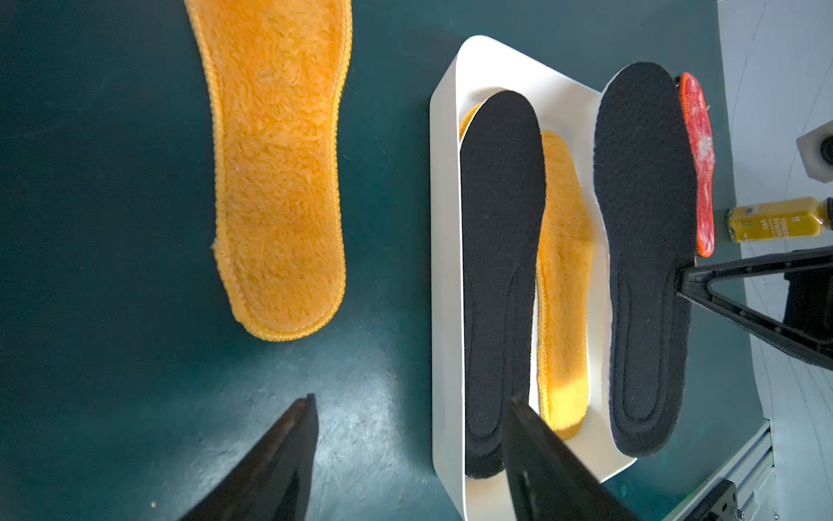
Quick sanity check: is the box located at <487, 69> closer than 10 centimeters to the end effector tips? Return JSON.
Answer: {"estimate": false}
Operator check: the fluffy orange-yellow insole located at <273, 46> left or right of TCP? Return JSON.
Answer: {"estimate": "left"}
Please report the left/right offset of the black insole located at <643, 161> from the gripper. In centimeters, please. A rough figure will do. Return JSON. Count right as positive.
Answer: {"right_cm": 14}
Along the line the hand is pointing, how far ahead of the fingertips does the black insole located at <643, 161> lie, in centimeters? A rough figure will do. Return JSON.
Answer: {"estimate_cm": 12}
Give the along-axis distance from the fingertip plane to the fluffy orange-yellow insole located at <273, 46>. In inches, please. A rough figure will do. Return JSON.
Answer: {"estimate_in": 4}
